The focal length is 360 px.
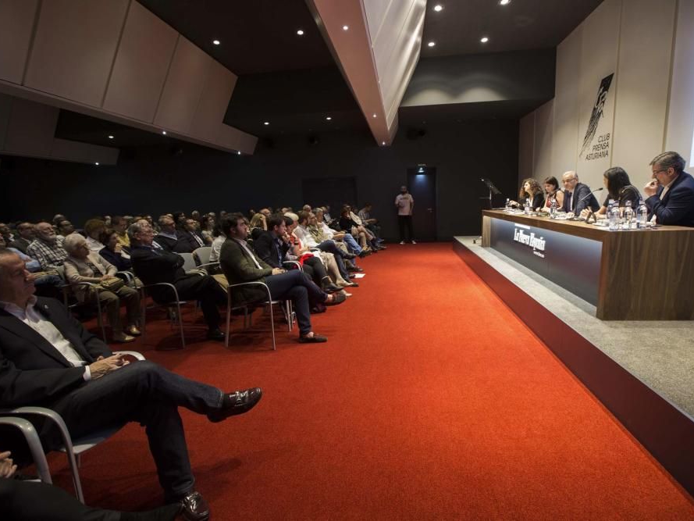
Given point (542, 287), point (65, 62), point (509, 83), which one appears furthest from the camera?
point (509, 83)

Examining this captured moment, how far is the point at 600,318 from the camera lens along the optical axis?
266 centimetres

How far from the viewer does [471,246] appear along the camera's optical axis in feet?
24.3

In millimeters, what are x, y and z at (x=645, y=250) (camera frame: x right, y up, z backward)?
(2042, 69, -2434)

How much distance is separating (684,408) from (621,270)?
1.23 metres

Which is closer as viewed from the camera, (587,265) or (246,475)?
(246,475)

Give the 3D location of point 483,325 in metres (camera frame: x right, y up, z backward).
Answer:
(1.37, -0.65, -3.61)

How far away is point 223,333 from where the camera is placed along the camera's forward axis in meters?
3.64

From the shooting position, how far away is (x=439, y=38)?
6964 mm

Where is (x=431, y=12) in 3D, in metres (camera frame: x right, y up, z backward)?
(1.38, 4.03, -5.88)

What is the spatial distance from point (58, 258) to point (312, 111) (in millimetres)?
5727

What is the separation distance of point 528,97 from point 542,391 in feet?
24.1

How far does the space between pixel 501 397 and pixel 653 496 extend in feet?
2.87

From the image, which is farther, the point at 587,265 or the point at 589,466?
the point at 587,265

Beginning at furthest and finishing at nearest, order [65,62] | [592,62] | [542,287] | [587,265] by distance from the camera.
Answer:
[592,62] → [65,62] → [542,287] → [587,265]

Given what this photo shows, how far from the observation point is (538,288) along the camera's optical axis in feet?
12.2

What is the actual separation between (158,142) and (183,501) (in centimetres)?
1181

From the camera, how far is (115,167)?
11859 millimetres

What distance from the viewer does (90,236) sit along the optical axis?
4.22 metres

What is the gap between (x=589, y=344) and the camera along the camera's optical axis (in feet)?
7.48

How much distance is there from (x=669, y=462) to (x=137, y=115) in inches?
292

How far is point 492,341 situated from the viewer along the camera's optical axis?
10.4 feet

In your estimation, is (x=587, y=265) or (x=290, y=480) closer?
(x=290, y=480)
